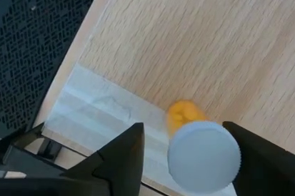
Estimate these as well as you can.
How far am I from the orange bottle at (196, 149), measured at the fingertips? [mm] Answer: 32 millimeters
